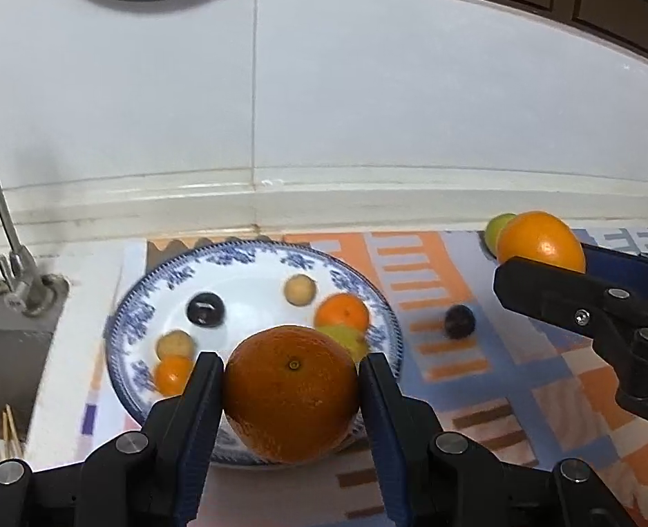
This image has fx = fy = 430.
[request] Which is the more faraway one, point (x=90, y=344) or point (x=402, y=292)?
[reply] Point (x=402, y=292)
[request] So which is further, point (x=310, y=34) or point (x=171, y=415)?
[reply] Point (x=310, y=34)
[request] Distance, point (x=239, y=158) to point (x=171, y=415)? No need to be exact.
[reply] 13 in
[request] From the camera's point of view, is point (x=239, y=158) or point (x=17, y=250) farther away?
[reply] Point (x=239, y=158)
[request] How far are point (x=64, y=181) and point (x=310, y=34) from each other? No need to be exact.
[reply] 11 in
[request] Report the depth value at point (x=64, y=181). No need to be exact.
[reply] 14 in
